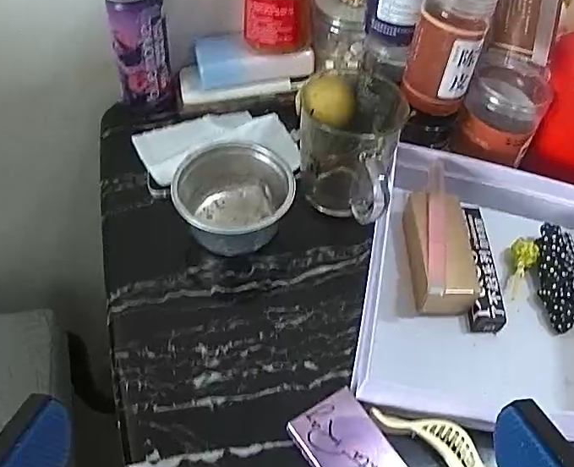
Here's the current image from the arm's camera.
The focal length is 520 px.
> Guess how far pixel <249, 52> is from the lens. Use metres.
0.503
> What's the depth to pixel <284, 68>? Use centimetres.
51.1
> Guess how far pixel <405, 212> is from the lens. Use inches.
17.6
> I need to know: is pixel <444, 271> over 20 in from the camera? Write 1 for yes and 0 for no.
0
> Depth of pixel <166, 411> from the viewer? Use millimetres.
353
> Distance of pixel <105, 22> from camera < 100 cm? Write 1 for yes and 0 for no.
1
